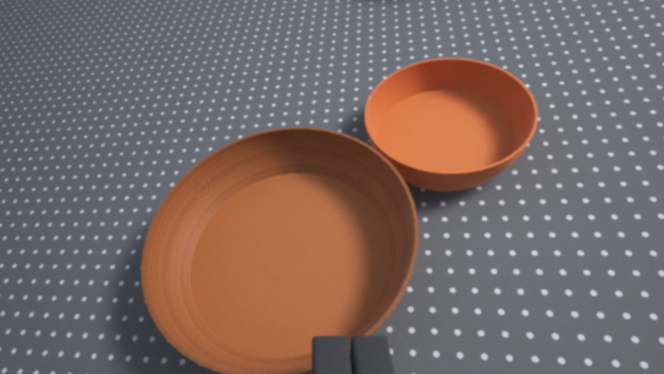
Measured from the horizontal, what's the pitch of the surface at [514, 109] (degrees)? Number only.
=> 72
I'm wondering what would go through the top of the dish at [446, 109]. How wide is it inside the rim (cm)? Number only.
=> 8
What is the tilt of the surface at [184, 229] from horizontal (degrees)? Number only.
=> 58
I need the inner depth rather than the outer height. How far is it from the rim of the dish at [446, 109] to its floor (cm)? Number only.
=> 2
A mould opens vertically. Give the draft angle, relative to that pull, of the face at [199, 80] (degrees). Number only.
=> 90
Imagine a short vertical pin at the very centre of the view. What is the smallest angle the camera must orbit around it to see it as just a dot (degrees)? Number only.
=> 37
